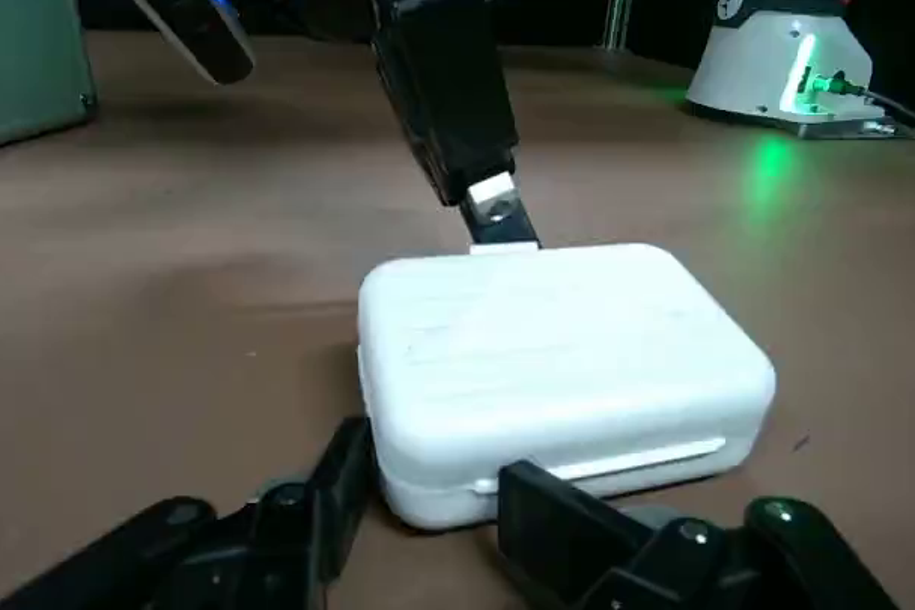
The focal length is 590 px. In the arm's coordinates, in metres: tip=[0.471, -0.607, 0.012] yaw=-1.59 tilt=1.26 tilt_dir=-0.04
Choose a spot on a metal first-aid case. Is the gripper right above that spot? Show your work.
Metal first-aid case: at (42, 86)
Going straight down, the gripper lands at: (444, 446)
Offset right in the picture ≈ -0.312 m
Offset up in the picture ≈ 0.308 m
Picture right, in the arm's axes = (cos(yaw), sin(yaw)) = (cos(-1.59), sin(-1.59)) = (-0.019, -1.000)
Picture up, in the arm's axes = (-sin(yaw), cos(yaw)) = (1.000, -0.019)
Move = offset right · picture right + offset up · picture up = -0.312 · (-0.019, -1.000) + 0.308 · (1.000, -0.019) = (0.314, 0.306) m
Target = tip + move = (0.471, -0.607) + (0.314, 0.306) = (0.785, -0.301) m
Length of the move = √(0.314² + 0.306²) = 0.438 m
Lined up (within 0.02 m)? 0.438 ≥ 0.02, so no
